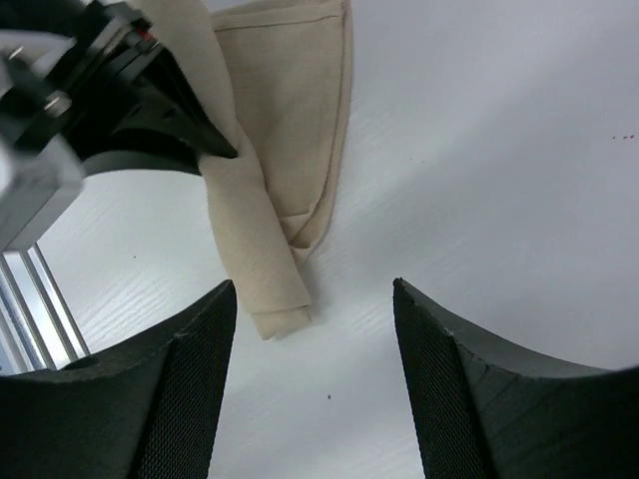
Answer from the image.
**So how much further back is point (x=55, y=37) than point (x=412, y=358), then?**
3.8 cm

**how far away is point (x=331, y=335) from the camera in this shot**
26.9 cm

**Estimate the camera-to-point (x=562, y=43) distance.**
22.0 cm

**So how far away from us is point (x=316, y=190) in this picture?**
27.1 cm

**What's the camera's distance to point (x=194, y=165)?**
25.2 cm

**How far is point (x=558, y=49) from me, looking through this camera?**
22.0 cm

